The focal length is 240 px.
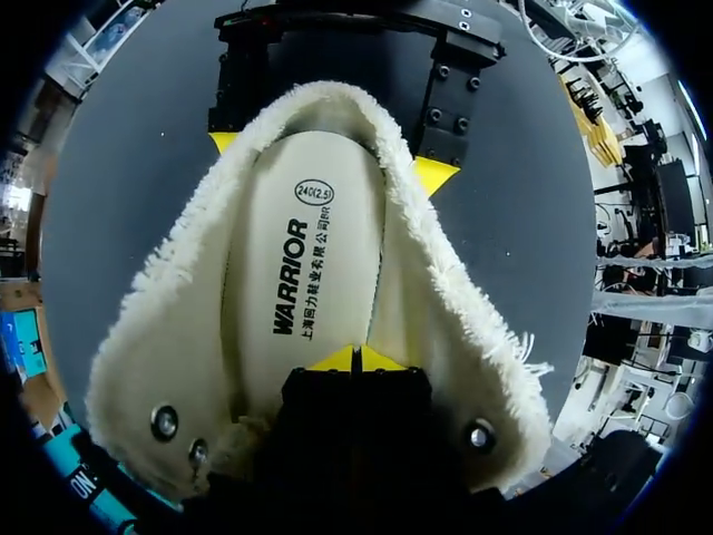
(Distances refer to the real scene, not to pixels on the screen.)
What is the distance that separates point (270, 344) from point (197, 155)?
0.397ft

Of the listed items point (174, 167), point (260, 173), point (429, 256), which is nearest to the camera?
point (429, 256)

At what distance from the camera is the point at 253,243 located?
0.089 meters

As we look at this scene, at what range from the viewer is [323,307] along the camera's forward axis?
96 mm

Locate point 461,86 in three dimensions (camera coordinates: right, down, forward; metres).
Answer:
(0.043, -0.073, 0.071)

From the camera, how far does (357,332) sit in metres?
0.098

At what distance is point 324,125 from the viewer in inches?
3.71

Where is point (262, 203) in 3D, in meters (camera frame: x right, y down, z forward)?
(-0.040, -0.024, 0.090)

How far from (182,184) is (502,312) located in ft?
0.738

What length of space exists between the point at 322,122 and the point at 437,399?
4.69 inches

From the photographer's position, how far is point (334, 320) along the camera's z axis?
3.81 inches

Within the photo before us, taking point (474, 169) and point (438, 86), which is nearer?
point (438, 86)

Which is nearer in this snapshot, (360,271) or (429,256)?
(429,256)

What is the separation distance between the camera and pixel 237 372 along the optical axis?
0.081 meters

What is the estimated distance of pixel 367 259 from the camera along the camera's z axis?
0.327ft

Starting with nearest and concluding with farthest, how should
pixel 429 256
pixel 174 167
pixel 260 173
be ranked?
pixel 429 256, pixel 260 173, pixel 174 167

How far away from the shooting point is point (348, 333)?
0.320ft

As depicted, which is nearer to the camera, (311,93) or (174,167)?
(311,93)

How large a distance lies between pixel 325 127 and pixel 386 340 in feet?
0.322

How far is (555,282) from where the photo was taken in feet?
0.479

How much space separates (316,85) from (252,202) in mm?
57

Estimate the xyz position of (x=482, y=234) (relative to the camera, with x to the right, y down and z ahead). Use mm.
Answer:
(79, -17, 134)

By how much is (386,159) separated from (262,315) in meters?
0.078
